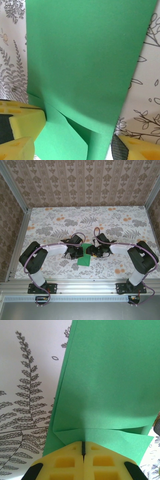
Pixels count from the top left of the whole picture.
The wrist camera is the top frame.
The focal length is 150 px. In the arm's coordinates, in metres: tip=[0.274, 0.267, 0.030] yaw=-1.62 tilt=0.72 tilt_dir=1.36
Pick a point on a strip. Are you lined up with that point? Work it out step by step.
Strip: at (82, 53)
Where the gripper would land if lowered vertically: (91, 128)
Gap right in the picture ≈ -0.008 m
Gap up in the picture ≈ 0.054 m
Picture right, in the arm's axes = (cos(yaw), sin(yaw)) = (cos(-1.62), sin(-1.62)) = (-0.049, -0.999)
Picture up, in the arm's axes = (-sin(yaw), cos(yaw)) = (0.999, -0.049)
Move = gap right × picture right + gap up × picture up = -0.008 × (-0.049, -0.999) + 0.054 × (0.999, -0.049) = (0.054, 0.005) m
Goal = tip + move = (0.274, 0.267) + (0.054, 0.005) = (0.328, 0.272) m
Length of the move = √(0.054² + 0.005²) = 0.054 m
Lined up (within 0.02 m)? 0.054 ≥ 0.02, so no
